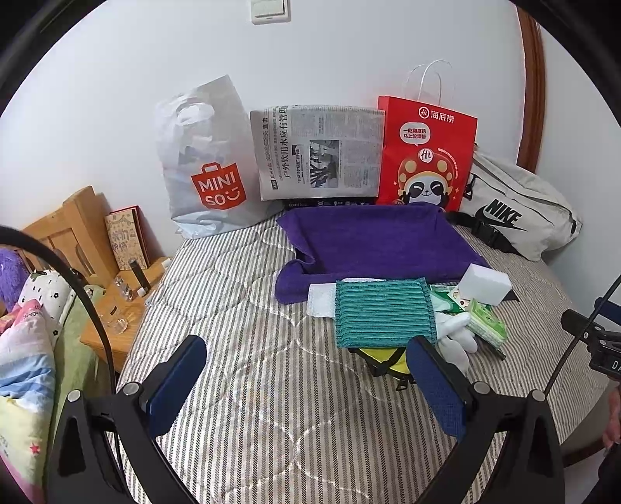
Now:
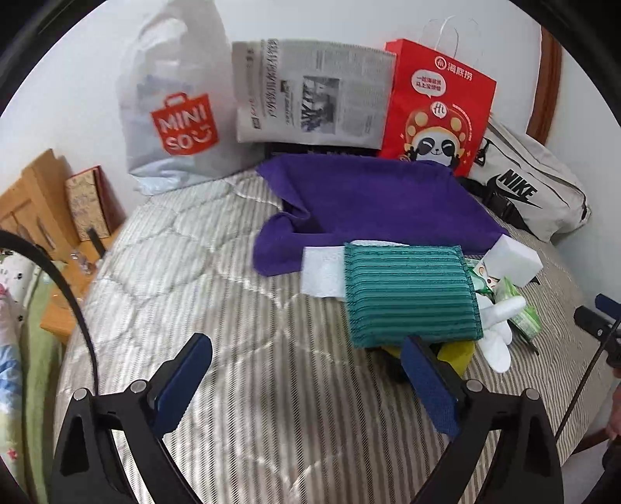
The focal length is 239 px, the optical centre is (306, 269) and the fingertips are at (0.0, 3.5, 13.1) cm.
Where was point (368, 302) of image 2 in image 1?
[349, 320]
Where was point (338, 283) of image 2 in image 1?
[331, 307]
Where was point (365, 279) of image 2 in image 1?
[348, 304]
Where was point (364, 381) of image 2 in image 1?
[349, 373]
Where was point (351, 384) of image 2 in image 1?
[339, 375]
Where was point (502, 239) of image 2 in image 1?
[470, 267]
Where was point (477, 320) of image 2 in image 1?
[432, 331]
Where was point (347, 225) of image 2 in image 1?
[347, 265]
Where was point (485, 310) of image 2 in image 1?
[440, 324]
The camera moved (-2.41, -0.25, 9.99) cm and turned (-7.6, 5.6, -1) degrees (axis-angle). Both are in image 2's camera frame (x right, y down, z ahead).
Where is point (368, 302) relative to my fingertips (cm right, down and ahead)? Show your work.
Match in image 1: (349, 320)
Lens distortion: small
Without the rotation = (349, 320) rotated by (7.6, -5.6, 1) degrees = (324, 288)
Shift in x = 324 - 368 = -44 px
Pixels from centre = 324 - 306 = 18 px
Depth = (focal length · move right - pixels from centre · move ahead) / shift = (239 · (-2.41) - 18 · 9.99) / (-44) = (-575.99 - 179.82) / (-44) = -755.81 / (-44) = 17.2 cm
Right of the camera ≈ 4.6 cm
Down from the camera ≈ 2.5 cm
From the fingertips = (right, down, depth) - fingertips = (4.6, 2.5, 17.2) - (0.0, 3.5, 13.1) = (4.6, -1.0, 4.1) cm
Is that point where the fingertips would close? no
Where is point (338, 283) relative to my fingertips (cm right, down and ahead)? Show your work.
Match in image 1: (331, 307)
Lens distortion: small
Without the rotation = (331, 307) rotated by (7.6, -5.6, 1) degrees = (307, 275)
Shift in x = 307 - 338 = -31 px
Pixels from centre = 307 - 306 = 1 px
Depth = (focal length · move right - pixels from centre · move ahead) / shift = (239 · (-2.41) - 1 · 9.99) / (-31) = (-575.99 - 9.99) / (-31) = -585.98 / (-31) = 18.9 cm
Right of the camera = (x - centre x) · depth / focal length = (338 - 306) · 18.9 / 239 = 2.5 cm
Down from the camera = (y - centre y) · depth / focal length = (283 - 269) · 18.9 / 239 = 1.1 cm
From the fingertips = (right, down, depth) - fingertips = (2.5, 1.1, 18.9) - (0.0, 3.5, 13.1) = (2.5, -2.4, 5.8) cm
Is that point where the fingertips would close? no
